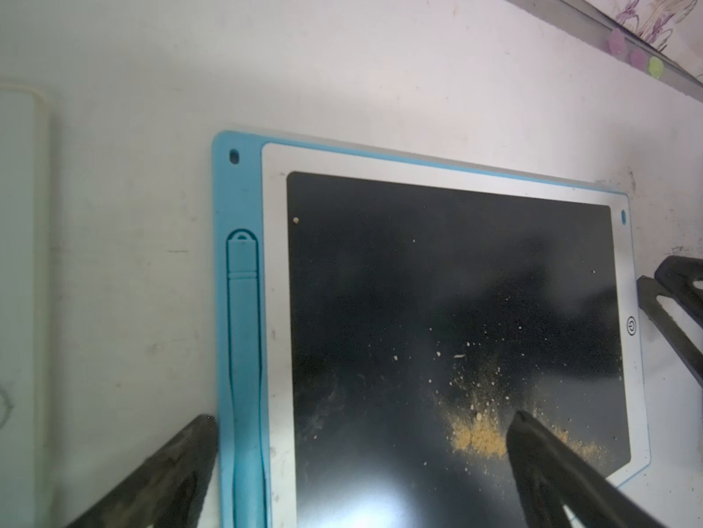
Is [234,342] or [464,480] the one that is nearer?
[234,342]

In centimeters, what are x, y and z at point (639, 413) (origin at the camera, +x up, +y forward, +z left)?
(-10.4, 21.1, -21.4)

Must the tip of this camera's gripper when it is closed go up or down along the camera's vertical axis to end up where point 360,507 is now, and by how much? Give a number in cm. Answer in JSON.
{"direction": "down", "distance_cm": 4.0}

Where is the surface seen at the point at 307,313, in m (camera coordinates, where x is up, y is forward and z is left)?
(-0.017, 0.113, 0.016)

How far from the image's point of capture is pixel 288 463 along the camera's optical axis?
0.350 ft

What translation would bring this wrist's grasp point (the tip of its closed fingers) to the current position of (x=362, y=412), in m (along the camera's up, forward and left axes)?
(-0.007, 0.024, 0.000)

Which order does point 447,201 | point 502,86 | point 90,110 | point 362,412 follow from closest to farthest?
point 90,110 < point 362,412 < point 447,201 < point 502,86

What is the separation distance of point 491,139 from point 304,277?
12.9 centimetres

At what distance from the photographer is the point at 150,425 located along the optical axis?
9.3 cm

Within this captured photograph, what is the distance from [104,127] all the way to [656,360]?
369mm

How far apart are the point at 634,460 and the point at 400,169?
0.851ft

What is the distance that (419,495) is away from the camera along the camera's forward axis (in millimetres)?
129

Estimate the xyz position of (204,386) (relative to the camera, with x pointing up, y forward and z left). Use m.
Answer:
(-0.037, 0.099, 0.048)

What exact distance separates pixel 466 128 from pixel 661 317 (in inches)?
7.94

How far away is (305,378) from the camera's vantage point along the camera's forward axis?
0.111 metres

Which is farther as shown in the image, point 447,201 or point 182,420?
point 447,201

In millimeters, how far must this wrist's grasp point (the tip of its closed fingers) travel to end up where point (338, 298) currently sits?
44

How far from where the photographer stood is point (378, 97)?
13.3cm

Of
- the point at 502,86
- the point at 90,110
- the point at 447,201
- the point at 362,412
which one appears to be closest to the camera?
the point at 90,110

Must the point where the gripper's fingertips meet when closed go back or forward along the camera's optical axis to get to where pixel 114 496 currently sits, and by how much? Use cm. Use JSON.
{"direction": "back", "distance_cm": 2.9}

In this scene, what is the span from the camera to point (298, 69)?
0.387ft

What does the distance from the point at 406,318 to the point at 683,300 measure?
0.189m

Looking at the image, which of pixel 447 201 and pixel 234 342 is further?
pixel 447 201

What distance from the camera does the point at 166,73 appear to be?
99 millimetres

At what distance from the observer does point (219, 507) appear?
9.9cm

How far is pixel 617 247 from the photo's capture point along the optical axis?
0.682ft

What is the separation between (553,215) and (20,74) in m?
0.238
